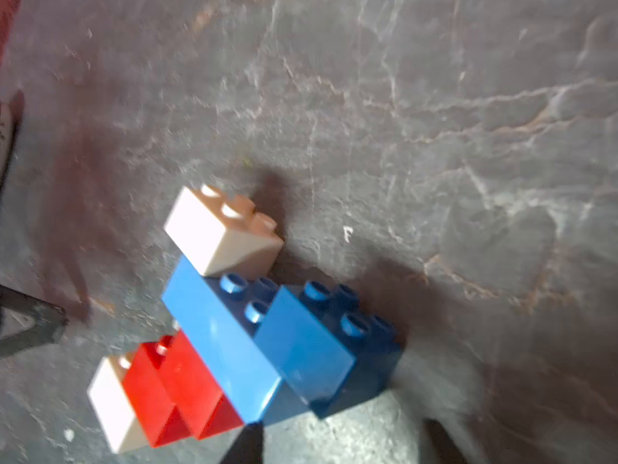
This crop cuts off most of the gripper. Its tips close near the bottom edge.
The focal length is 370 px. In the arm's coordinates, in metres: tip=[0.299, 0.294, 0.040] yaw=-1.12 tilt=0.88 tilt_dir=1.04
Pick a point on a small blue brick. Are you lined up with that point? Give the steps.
Small blue brick: at (218, 308)
Where the gripper would land if it went straight down: (391, 424)
Offset right in the picture ~ -0.045 m
Offset up in the picture ~ 0.033 m
Picture right, in the arm's axes = (cos(yaw), sin(yaw)) = (cos(-1.12), sin(-1.12)) = (0.436, -0.900)
Picture up, in the arm's axes = (-sin(yaw), cos(yaw)) = (0.900, 0.436)
Move = offset right * picture right + offset up * picture up = -0.045 * (0.436, -0.900) + 0.033 * (0.900, 0.436) = (0.010, 0.055) m
Target = tip + move = (0.299, 0.294) + (0.010, 0.055) = (0.309, 0.349) m
Distance to move = sqrt(0.010**2 + 0.055**2) = 0.056 m
Lined up (within 0.02 m)? 0.056 >= 0.02, so no
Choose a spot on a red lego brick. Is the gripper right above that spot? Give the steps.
Red lego brick: at (160, 419)
Where the gripper would land if it went straight down: (391, 424)
Offset right in the picture ~ -0.073 m
Offset up in the picture ~ -0.002 m
Picture right, in the arm's axes = (cos(yaw), sin(yaw)) = (cos(-1.12), sin(-1.12)) = (0.436, -0.900)
Picture up, in the arm's axes = (-sin(yaw), cos(yaw)) = (0.900, 0.436)
Move = offset right * picture right + offset up * picture up = -0.073 * (0.436, -0.900) + (-0.002) * (0.900, 0.436) = (-0.034, 0.065) m
Target = tip + move = (0.299, 0.294) + (-0.034, 0.065) = (0.265, 0.359) m
Distance to move = sqrt((-0.034)**2 + 0.065**2) = 0.073 m
Lined up (within 0.02 m)? 0.073 >= 0.02, so no
